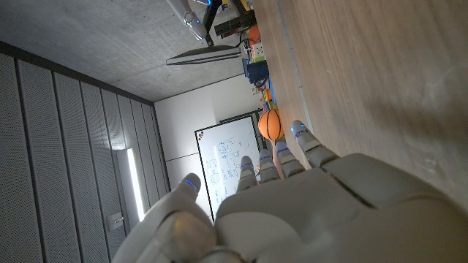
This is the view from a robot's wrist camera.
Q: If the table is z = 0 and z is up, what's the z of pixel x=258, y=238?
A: 103 millimetres
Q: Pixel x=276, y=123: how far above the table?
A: 0 millimetres
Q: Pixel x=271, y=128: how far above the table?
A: 27 millimetres
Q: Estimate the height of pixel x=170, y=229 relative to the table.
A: 132 millimetres
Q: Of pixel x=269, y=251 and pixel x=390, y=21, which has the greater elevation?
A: pixel x=269, y=251
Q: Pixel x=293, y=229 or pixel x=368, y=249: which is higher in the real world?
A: pixel x=293, y=229
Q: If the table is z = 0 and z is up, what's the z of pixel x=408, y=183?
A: 49 millimetres
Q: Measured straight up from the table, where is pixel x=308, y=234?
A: 86 millimetres
